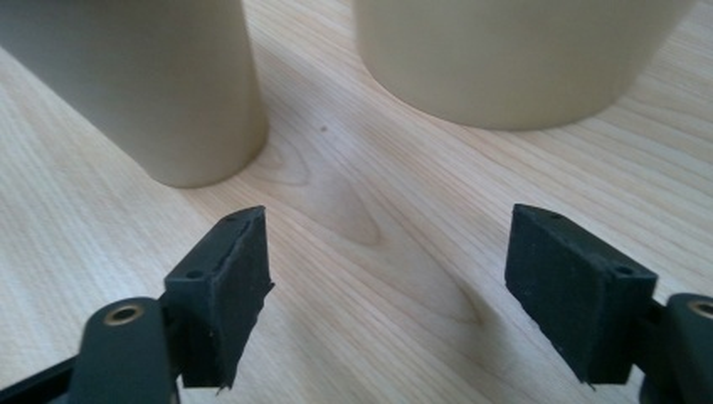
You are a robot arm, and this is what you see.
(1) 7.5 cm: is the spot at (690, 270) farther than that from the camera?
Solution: yes
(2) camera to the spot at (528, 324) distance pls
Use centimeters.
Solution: 10.9 cm
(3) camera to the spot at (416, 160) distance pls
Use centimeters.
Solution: 14.3 cm
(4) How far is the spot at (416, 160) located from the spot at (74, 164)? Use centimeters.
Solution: 13.9 cm
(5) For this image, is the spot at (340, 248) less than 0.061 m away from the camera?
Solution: no
